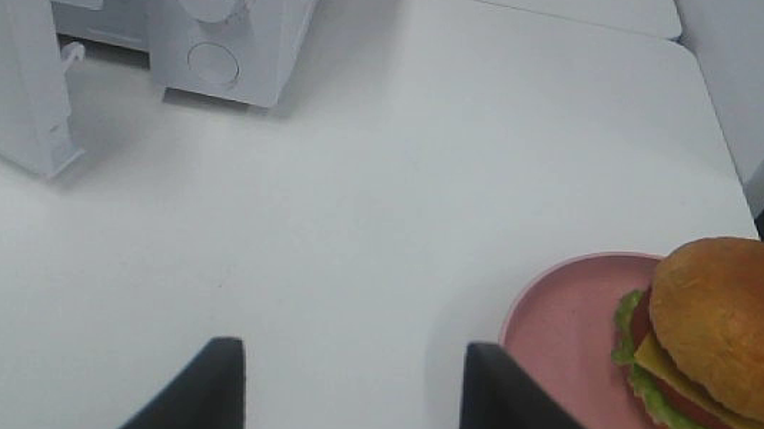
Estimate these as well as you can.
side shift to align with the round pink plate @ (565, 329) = Right by 128 millimeters.
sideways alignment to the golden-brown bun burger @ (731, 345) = Right by 189 millimeters.
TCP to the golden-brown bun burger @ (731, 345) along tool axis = 206 millimeters.
